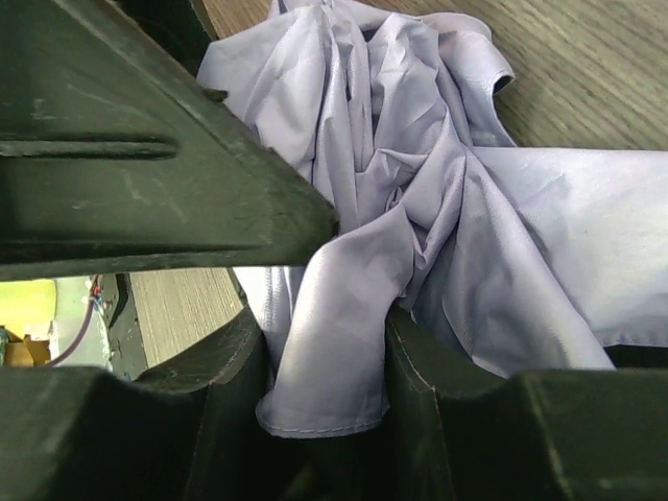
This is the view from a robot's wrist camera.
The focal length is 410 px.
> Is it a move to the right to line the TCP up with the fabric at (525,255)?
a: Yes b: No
a: Yes
